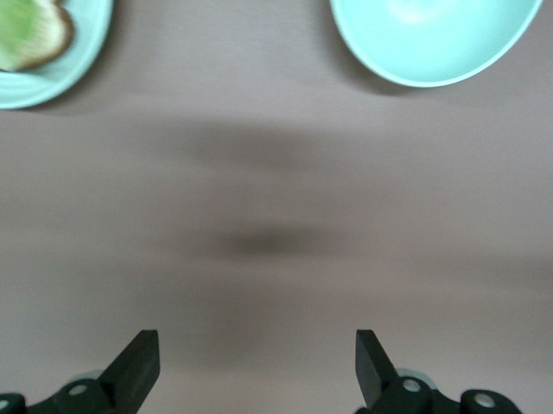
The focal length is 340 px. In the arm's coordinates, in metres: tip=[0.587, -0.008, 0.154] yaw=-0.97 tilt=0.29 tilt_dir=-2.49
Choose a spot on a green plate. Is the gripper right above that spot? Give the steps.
Green plate: at (28, 88)
Spot straight below the gripper: (265, 214)
Gap right in the picture ≈ -0.183 m
Gap up in the picture ≈ 0.117 m
Picture right, in the arm's axes = (cos(yaw), sin(yaw)) = (cos(-0.97), sin(-0.97)) = (0.565, -0.825)
Picture up, in the arm's axes = (-sin(yaw), cos(yaw)) = (0.825, 0.565)
Move = gap right × picture right + gap up × picture up = -0.183 × (0.565, -0.825) + 0.117 × (0.825, 0.565) = (-0.007, 0.217) m
Goal = tip + move = (0.587, -0.008) + (-0.007, 0.217) = (0.580, 0.209) m
Length of the move = √((-0.007)² + 0.217²) = 0.217 m
Lined up (within 0.02 m)? 0.217 ≥ 0.02, so no
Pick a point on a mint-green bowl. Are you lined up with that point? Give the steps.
Mint-green bowl: at (421, 43)
Spot straight below the gripper: (265, 214)
Gap right in the picture ≈ 0.124 m
Gap up in the picture ≈ 0.142 m
Picture right, in the arm's axes = (cos(yaw), sin(yaw)) = (cos(-0.97), sin(-0.97)) = (0.565, -0.825)
Picture up, in the arm's axes = (-sin(yaw), cos(yaw)) = (0.825, 0.565)
Move = gap right × picture right + gap up × picture up = 0.124 × (0.565, -0.825) + 0.142 × (0.825, 0.565) = (0.187, -0.022) m
Goal = tip + move = (0.587, -0.008) + (0.187, -0.022) = (0.774, -0.030) m
Length of the move = √(0.187² + (-0.022)²) = 0.188 m
Lined up (within 0.02 m)? 0.188 ≥ 0.02, so no
